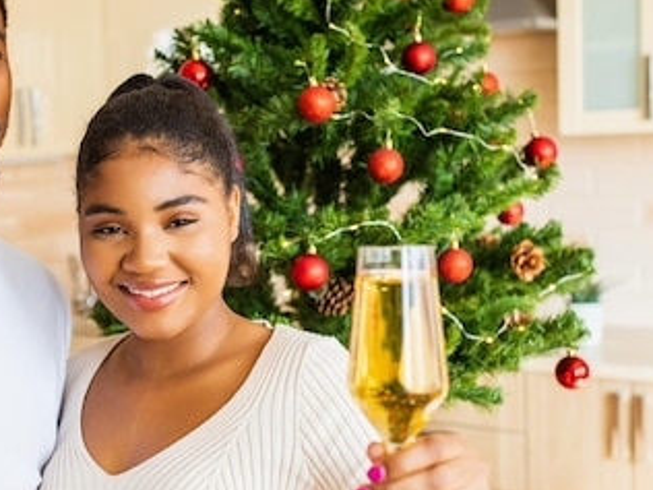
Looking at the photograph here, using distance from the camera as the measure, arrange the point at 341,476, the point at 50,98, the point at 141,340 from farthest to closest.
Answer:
the point at 50,98 → the point at 141,340 → the point at 341,476

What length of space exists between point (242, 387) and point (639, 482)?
8.70 feet

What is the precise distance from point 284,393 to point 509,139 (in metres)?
0.76

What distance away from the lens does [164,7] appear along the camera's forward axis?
4205 millimetres

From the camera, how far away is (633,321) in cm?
422

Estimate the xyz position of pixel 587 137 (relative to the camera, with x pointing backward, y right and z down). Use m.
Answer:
(-4.20, 0.90, -0.37)

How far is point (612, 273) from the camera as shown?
423 cm

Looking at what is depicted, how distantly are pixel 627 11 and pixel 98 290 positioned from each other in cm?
280

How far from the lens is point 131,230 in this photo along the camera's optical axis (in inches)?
49.3

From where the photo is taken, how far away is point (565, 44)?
380 cm

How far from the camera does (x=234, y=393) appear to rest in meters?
1.26

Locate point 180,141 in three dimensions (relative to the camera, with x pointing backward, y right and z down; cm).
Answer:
(-128, -16, -11)

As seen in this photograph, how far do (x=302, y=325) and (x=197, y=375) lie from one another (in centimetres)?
55

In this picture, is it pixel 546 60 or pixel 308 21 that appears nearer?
pixel 308 21

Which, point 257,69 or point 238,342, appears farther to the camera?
point 257,69

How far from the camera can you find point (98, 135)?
1.28 metres

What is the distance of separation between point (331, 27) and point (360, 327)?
0.90 meters

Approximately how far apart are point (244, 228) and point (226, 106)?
0.42 m

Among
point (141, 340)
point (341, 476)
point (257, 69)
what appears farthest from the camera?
point (257, 69)

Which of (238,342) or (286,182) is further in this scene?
(286,182)

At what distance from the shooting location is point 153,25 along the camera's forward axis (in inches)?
165

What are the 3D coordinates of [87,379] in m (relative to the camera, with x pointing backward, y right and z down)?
(-1.41, -0.29, 0.16)

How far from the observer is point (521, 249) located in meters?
1.83
